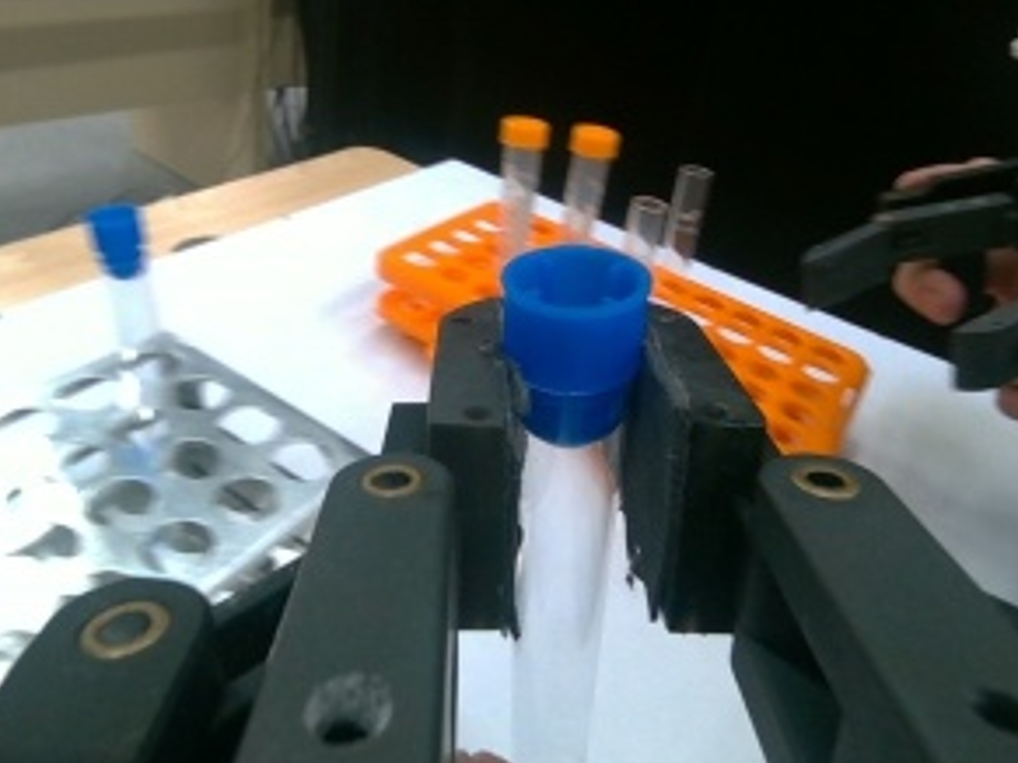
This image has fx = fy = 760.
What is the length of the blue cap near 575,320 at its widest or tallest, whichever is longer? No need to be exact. roughly 0.03 m
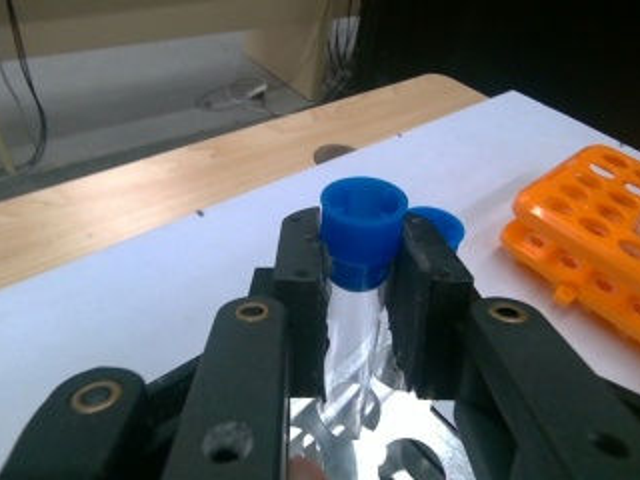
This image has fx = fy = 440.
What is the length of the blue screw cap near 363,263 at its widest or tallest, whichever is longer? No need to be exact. roughly 0.03 m
